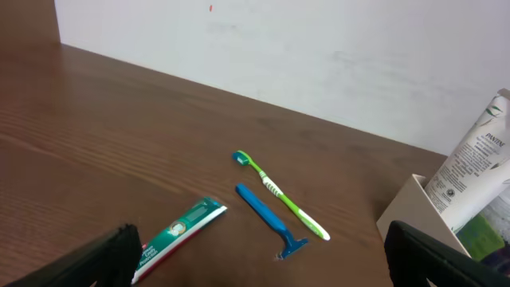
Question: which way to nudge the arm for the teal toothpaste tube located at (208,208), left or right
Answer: left

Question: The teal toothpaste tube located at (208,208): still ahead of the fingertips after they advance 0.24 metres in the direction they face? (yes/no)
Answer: no

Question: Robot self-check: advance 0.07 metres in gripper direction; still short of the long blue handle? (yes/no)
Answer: yes

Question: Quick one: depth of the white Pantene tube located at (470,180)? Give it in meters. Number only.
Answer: 0.250

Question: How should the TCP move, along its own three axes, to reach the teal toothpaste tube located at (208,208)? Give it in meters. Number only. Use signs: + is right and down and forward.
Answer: (-0.056, 0.125, 0.164)

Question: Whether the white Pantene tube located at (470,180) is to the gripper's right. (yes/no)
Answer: yes

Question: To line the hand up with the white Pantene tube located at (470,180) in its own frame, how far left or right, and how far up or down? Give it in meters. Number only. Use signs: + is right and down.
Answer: (0.209, 0.070)

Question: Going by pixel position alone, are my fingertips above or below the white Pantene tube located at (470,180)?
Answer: below

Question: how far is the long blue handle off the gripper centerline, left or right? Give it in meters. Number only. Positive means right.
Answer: 0.019

